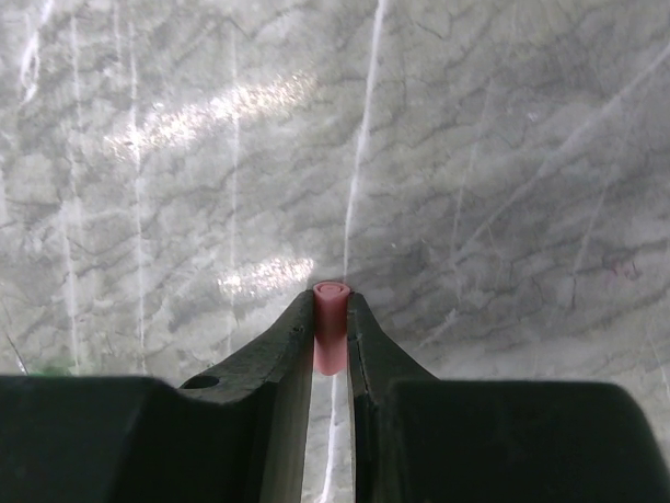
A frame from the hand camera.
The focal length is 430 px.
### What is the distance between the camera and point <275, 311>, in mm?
Looks like 156 mm.

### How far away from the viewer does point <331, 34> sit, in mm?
Maybe 124 mm.

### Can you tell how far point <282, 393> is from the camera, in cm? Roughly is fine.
Close to 8 cm.

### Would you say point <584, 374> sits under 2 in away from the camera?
No

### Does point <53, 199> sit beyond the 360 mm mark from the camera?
No

